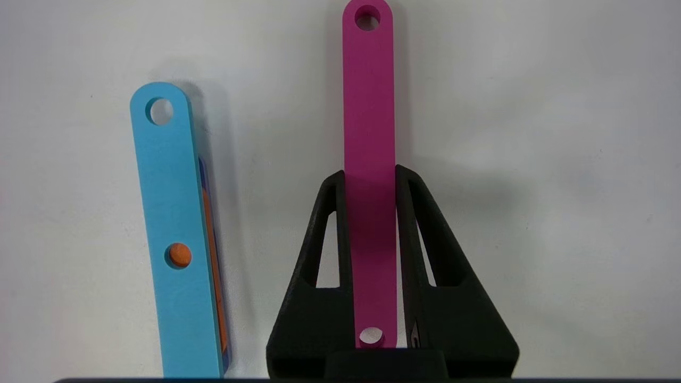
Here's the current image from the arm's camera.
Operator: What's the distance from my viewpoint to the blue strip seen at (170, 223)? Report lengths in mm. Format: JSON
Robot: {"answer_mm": 120}
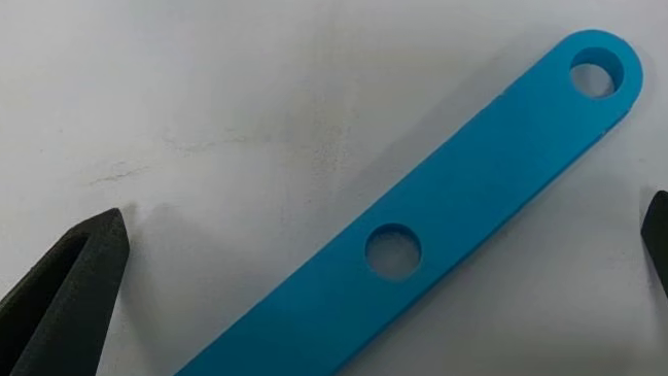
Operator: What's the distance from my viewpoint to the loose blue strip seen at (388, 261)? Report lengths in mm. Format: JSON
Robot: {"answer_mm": 115}
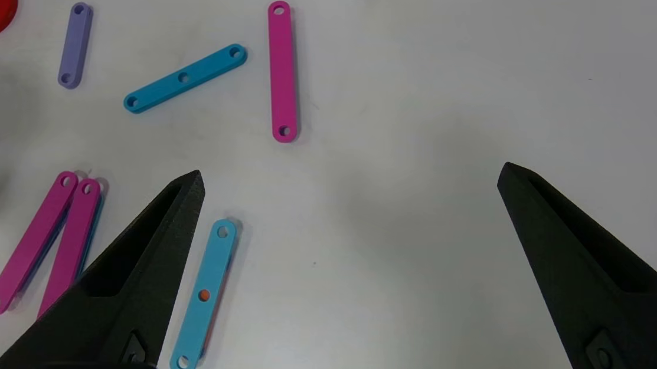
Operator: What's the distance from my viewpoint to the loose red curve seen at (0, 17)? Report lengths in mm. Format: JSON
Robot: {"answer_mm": 374}
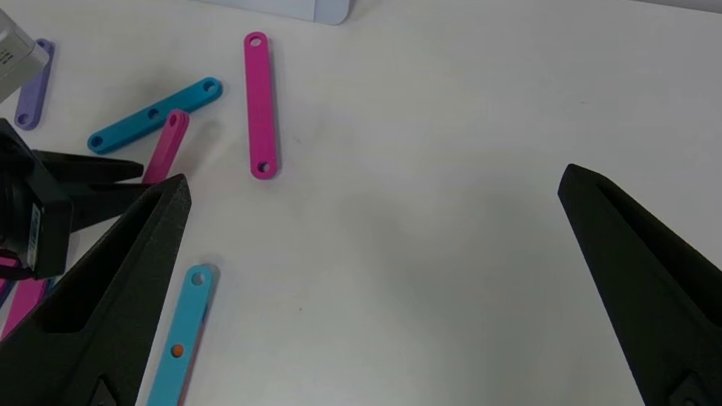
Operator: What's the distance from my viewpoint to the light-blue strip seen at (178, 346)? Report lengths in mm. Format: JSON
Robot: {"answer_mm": 327}
